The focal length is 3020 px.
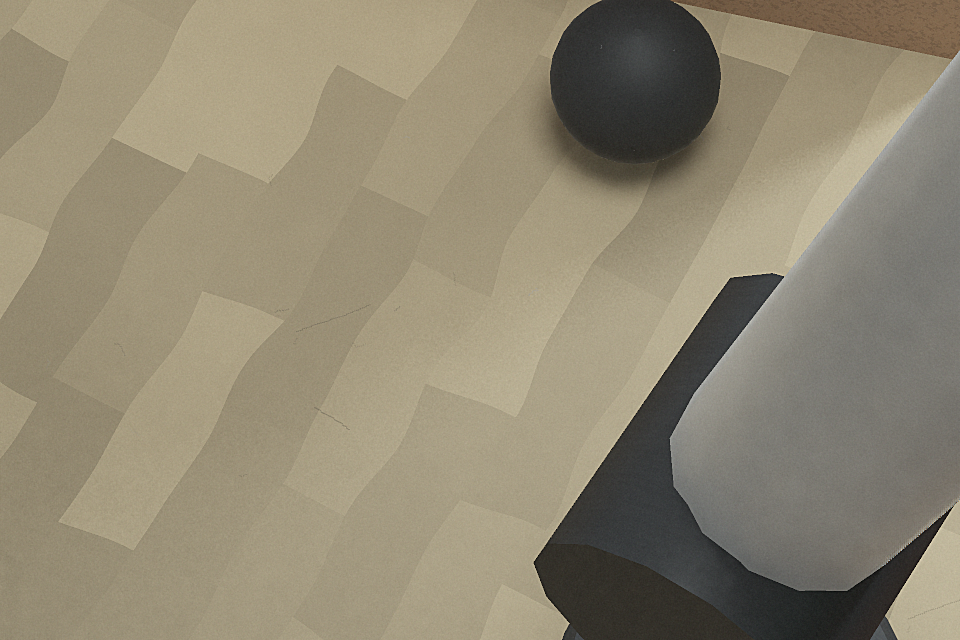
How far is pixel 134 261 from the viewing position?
1.022 m

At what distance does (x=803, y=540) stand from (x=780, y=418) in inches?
1.95

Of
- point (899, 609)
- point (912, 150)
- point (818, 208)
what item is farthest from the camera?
point (818, 208)

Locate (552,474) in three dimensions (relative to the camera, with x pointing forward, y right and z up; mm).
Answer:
(983, 24, -50)

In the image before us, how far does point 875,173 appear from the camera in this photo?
1.970 ft

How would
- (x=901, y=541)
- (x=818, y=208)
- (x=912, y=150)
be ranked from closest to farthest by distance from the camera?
(x=912, y=150) < (x=901, y=541) < (x=818, y=208)

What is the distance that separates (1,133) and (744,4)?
26.3cm

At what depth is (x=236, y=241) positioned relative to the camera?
1025 mm

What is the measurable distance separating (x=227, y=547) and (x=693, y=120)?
0.209m

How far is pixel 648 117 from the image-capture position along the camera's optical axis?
0.993 meters

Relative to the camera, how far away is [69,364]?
1005mm

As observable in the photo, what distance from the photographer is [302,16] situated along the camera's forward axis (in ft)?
3.496

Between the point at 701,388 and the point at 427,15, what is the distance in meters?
0.348

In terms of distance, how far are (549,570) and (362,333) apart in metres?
0.244

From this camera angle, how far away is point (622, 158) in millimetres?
1010

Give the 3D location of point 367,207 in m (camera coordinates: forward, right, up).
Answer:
(1.030, -0.038, 0.038)

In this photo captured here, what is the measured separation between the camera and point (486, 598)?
964 millimetres

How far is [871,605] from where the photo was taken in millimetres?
760

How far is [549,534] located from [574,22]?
0.173 m

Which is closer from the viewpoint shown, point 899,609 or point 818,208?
point 899,609

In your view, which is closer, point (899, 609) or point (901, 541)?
point (901, 541)

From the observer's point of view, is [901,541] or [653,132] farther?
[653,132]

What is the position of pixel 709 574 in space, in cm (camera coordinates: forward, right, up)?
(73.4, 5.6, -6.2)
